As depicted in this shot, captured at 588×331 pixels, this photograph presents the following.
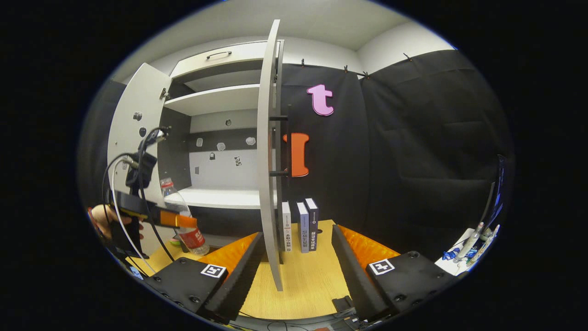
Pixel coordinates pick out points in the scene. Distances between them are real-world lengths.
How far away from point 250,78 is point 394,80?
0.98 meters

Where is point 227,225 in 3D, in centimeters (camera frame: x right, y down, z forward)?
(-32.6, 30.8, 60.6)

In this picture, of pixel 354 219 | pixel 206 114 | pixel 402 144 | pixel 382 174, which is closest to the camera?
pixel 206 114

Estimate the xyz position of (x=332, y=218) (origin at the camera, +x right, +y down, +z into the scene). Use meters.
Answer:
(0.277, 0.401, 0.981)

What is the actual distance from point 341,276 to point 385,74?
143.9 centimetres

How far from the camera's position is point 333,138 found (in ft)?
3.08

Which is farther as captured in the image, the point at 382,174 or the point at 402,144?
the point at 382,174

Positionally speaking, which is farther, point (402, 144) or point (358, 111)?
point (358, 111)

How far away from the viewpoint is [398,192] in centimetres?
77.8

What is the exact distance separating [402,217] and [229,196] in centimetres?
101.7

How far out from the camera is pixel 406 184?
72.5cm

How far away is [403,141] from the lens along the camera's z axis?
740 millimetres

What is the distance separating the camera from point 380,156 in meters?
0.91

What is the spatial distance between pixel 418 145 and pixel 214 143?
1183 millimetres

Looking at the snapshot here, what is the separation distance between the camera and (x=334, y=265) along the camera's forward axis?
0.47 m

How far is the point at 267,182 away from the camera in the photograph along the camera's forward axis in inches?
8.03

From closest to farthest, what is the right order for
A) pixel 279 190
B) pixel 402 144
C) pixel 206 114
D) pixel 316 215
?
pixel 279 190, pixel 316 215, pixel 206 114, pixel 402 144

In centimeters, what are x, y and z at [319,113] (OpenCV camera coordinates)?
(17.2, -42.6, 91.6)

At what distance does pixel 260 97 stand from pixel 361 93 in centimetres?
110.6

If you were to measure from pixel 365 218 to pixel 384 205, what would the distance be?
0.742 ft

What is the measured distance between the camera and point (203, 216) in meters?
0.66

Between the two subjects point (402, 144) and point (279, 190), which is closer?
point (279, 190)

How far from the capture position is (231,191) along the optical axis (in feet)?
2.03
